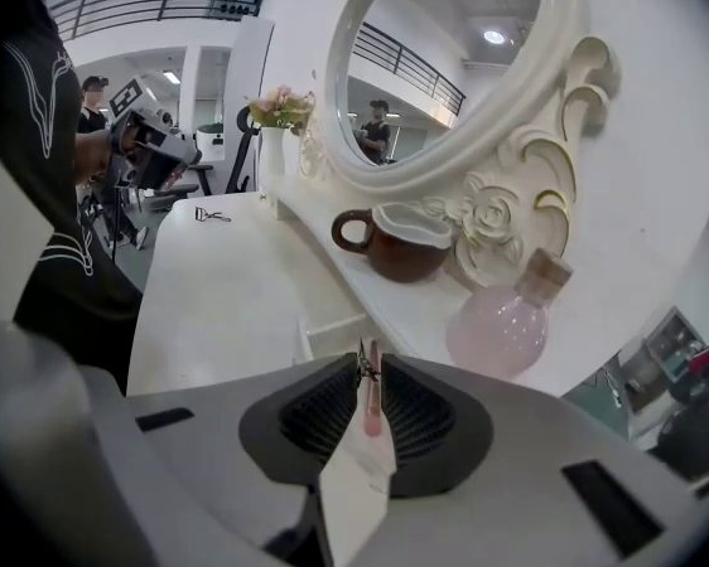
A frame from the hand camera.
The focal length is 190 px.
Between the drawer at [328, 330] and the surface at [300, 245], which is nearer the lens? the drawer at [328, 330]
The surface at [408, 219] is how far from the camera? 230mm
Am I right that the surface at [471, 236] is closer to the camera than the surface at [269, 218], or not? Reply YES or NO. YES
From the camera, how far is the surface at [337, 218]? 194mm
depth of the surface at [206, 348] 203mm
